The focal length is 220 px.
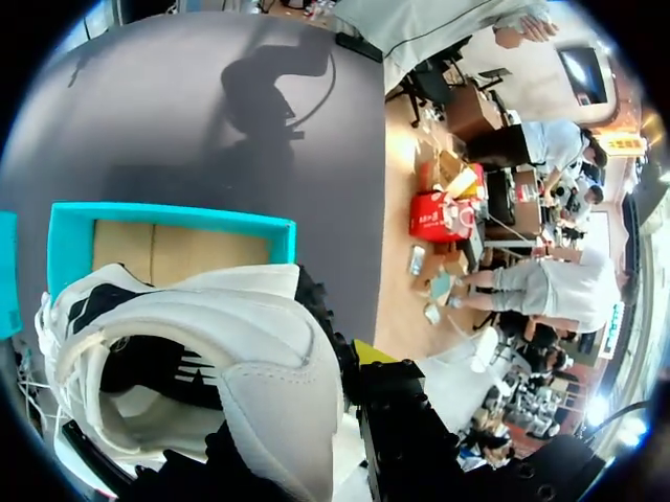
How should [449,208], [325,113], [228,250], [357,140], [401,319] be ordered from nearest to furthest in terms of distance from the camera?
1. [228,250]
2. [325,113]
3. [357,140]
4. [449,208]
5. [401,319]

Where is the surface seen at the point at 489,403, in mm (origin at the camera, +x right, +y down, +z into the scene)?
(2573, 2428, 2346)

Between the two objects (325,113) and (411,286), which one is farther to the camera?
(411,286)

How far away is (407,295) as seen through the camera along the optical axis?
60.62 inches

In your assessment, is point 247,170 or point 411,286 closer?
point 247,170

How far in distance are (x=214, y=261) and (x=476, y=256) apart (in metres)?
1.727

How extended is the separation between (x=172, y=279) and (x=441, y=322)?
77.44 inches

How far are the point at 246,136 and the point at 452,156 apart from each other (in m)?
1.467

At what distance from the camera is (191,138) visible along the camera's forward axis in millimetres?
299

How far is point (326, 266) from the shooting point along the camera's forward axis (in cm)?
42.0

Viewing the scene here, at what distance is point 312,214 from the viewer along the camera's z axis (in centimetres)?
40.6

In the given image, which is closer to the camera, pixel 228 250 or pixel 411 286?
pixel 228 250

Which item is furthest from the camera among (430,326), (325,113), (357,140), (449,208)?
(430,326)

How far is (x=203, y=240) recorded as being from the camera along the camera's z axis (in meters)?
0.319

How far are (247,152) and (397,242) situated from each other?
128.5 cm

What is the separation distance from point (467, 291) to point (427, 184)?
1.078 m

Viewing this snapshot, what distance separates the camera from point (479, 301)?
1.538m

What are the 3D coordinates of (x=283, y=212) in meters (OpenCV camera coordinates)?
(-0.089, -0.077, 0.382)

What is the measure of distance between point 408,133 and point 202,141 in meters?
1.697

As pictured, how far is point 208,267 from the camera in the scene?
12.74 inches

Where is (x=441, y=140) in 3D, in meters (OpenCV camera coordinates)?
(1.029, -1.102, 1.725)

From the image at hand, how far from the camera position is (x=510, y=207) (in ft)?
4.782

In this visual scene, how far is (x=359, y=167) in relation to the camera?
1.472 feet
